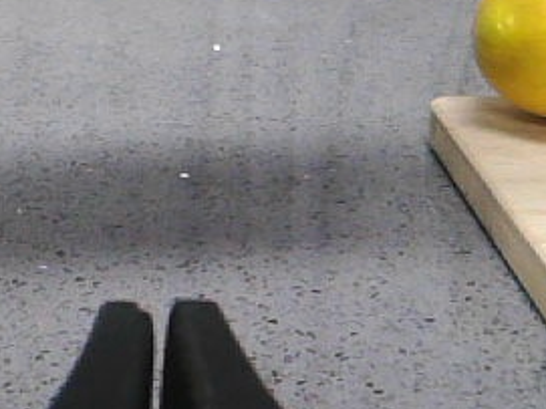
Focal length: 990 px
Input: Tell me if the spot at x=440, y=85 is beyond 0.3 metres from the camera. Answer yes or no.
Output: yes
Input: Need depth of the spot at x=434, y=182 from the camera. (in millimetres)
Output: 386 millimetres
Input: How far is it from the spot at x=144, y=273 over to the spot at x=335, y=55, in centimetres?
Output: 23.4 centimetres
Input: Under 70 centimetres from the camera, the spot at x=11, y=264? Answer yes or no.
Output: yes
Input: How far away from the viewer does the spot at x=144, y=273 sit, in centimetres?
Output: 32.0 centimetres
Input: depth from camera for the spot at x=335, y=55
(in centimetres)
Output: 51.8 centimetres
